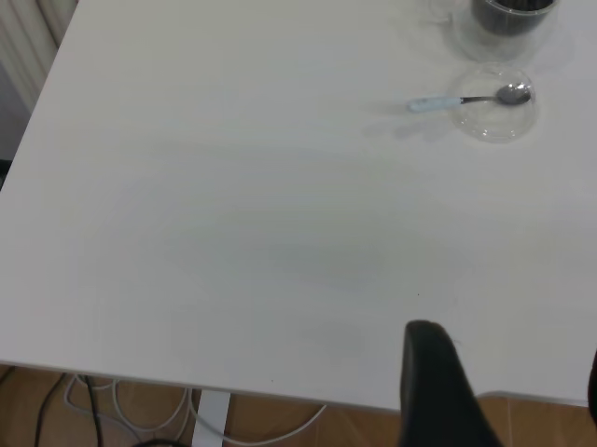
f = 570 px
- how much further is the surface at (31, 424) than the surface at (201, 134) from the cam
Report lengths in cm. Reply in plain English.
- Around 78.3cm deeper.
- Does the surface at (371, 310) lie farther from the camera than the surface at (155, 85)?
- no
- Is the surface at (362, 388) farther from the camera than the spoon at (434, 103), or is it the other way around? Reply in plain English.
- Looks like the spoon at (434, 103).
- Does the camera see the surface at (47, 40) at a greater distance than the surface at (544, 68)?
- yes
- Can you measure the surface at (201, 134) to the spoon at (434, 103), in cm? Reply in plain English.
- Straight line: 23.2cm.
